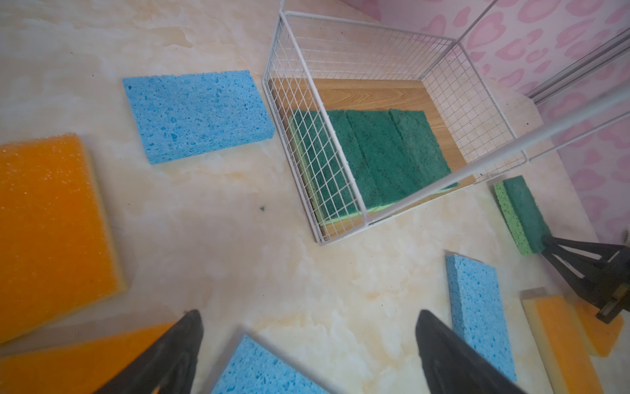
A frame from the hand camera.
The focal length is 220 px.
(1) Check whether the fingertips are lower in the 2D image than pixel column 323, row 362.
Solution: No.
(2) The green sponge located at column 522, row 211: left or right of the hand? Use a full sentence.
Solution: With the gripper as reference, the green sponge located at column 522, row 211 sits to the right.
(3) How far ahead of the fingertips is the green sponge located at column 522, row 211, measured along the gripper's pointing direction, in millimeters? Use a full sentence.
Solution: Ignoring sideways offset, the green sponge located at column 522, row 211 is ahead of the fingertips along the gripper's pointing direction by 245 millimeters.
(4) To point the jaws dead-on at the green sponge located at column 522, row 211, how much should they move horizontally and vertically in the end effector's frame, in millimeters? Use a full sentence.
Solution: The sideways and vertical offset from the gripper's axis to the green sponge located at column 522, row 211 is 355 millimeters right and 93 millimeters down.
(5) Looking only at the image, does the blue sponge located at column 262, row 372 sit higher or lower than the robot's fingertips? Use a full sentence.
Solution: The blue sponge located at column 262, row 372 is lower in the image.
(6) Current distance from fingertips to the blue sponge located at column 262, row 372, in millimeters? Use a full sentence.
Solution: The blue sponge located at column 262, row 372 lies roughly 103 millimeters from the fingertips.
